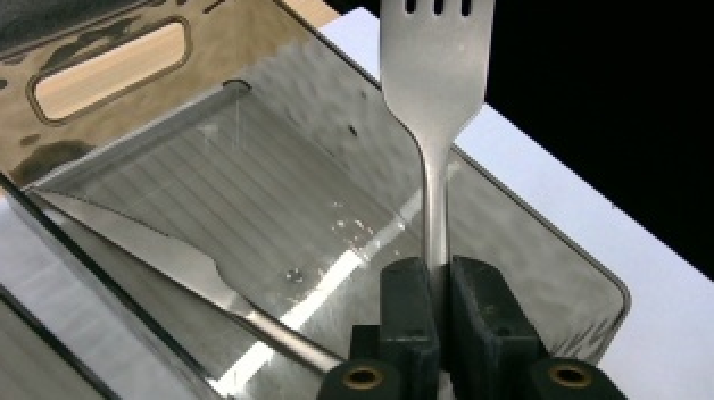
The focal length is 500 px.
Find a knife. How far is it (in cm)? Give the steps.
Location: (162, 251)
Endpoints: (182, 284), (201, 253)
Size in pixels = √((201 − 182)² + (284 − 253)²) = 36 px
Physical size ≈ 1.9 cm
Distance = focal length × physical size / size in pixels = 500 × 1.9 / 36 = 26.4 cm
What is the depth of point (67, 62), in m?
0.224
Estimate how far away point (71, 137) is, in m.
0.254
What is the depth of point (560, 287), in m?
0.251
